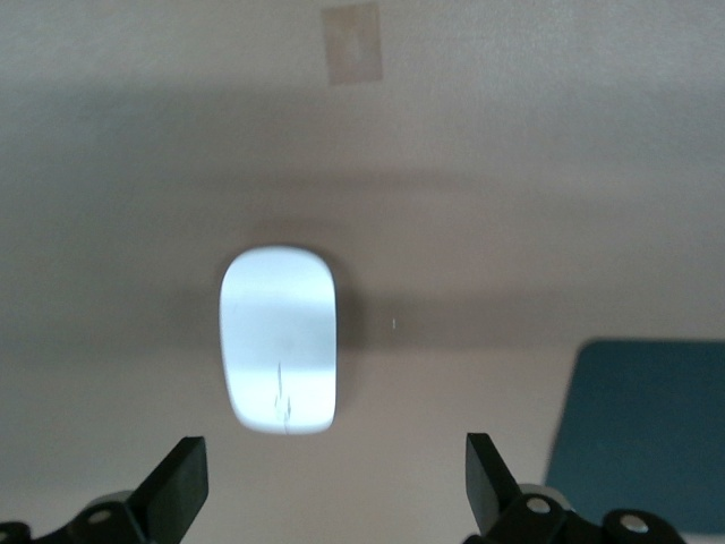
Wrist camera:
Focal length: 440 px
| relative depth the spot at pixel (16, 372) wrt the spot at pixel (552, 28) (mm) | 66 |
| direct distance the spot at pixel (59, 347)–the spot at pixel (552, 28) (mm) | 291 |
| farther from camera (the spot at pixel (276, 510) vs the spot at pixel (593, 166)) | spot at pixel (276, 510) |
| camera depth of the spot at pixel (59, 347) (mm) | 241 |
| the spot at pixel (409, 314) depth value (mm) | 235 |
